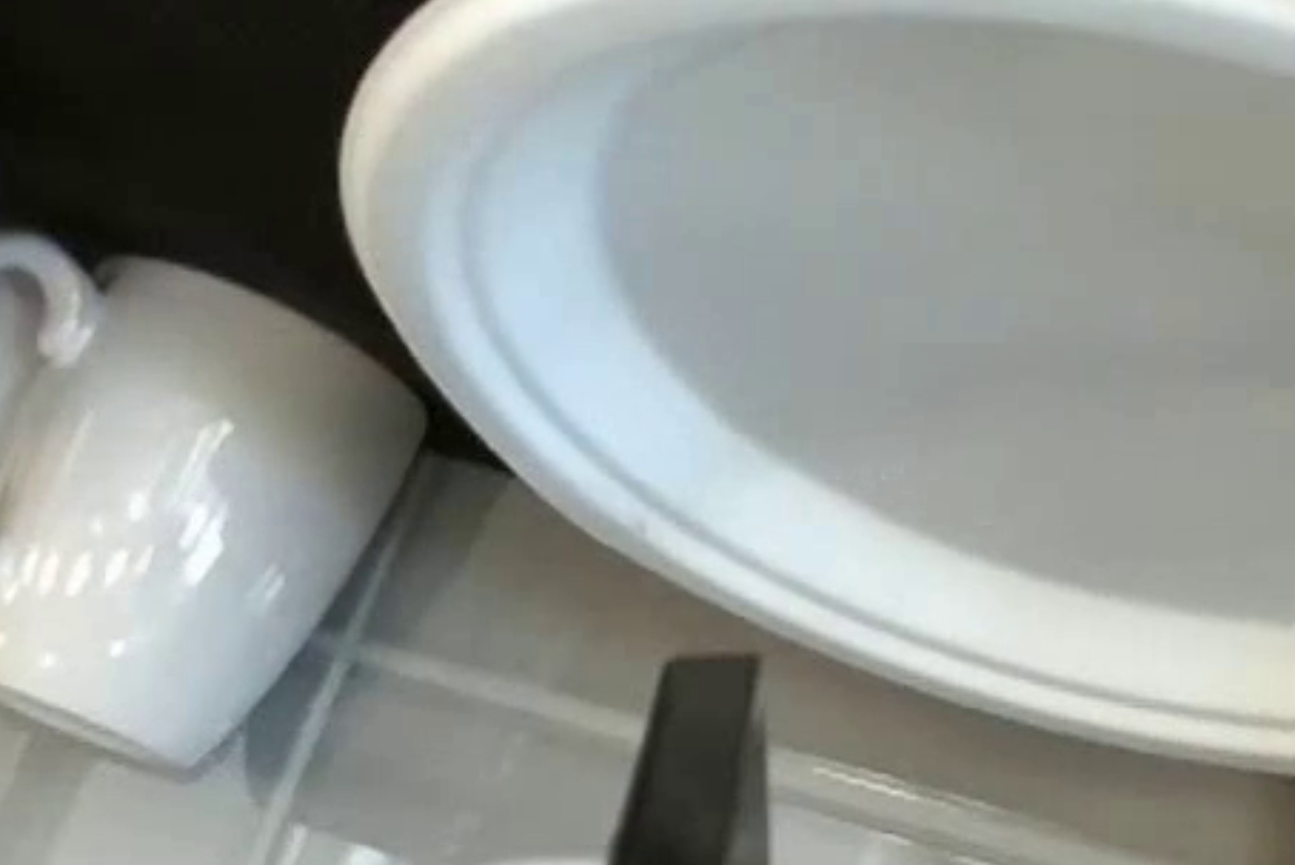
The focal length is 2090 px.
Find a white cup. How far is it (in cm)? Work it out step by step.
Location: (209, 432)
Edge pixels: (7, 703), (219, 280)
Apparent size = sqrt((219 - 7)^2 + (703 - 280)^2) = 473 px
True size ≈ 10.5 cm
Depth = focal length * true size / apparent size = 2090 * 10.5 / 473 = 46.4 cm
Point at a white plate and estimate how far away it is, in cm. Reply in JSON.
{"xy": [1073, 289], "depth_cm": 29.2}
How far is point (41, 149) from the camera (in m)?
0.433
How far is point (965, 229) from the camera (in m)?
0.282
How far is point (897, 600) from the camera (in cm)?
37.2
